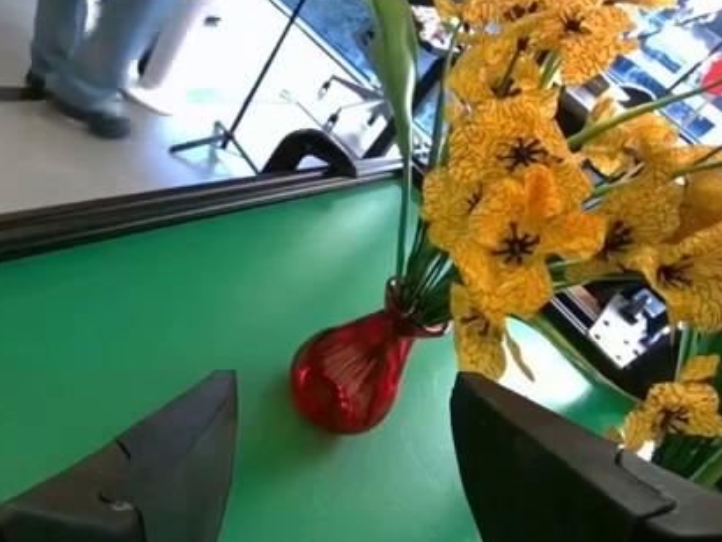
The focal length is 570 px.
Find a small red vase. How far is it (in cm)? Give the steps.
Pixel: (347, 365)
Opposite edges: (324, 329), (398, 388)
Apparent size = sqrt((398 - 324)**2 + (388 - 329)**2) = 95 px
Actual size ~ 5.7 cm
Depth = focal length * actual size / apparent size = 570 * 5.7 / 95 = 34.2 cm
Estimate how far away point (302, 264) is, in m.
0.473
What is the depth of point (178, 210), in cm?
42.1
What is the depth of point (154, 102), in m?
2.254
